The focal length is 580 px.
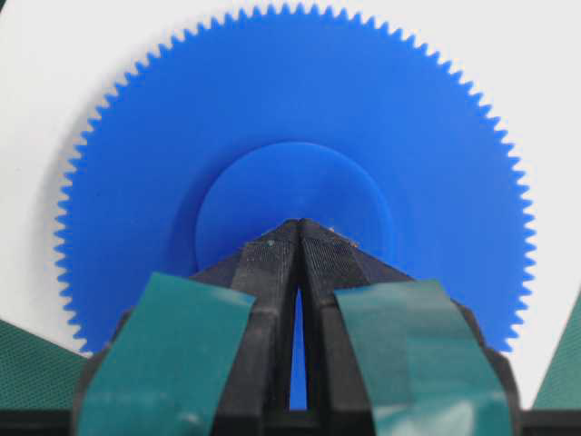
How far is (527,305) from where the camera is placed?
16.6cm

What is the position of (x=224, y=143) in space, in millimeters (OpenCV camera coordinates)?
(-15, -19, 159)

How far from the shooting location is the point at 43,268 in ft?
0.565

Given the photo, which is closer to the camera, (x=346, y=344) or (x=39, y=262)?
(x=346, y=344)

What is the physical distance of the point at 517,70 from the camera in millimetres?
174

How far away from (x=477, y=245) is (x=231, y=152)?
74 mm

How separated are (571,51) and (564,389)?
10.1 centimetres

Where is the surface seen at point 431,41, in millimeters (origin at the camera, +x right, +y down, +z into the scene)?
(46, -52, 175)

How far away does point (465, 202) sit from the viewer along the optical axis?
16.1 cm

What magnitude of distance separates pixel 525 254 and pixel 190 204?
0.311ft

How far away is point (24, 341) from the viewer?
0.171 m

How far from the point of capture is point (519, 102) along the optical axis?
6.84 inches

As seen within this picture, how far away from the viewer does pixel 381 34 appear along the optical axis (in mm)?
158

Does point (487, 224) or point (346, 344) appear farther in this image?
point (487, 224)

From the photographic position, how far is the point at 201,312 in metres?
0.080

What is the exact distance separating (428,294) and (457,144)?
3.41 inches

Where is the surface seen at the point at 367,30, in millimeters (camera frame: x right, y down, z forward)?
(24, -50, 158)

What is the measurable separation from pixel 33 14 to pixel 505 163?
0.483ft

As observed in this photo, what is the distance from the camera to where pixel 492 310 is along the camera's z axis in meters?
0.162

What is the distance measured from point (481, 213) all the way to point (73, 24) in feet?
0.437

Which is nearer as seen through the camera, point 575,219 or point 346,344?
point 346,344
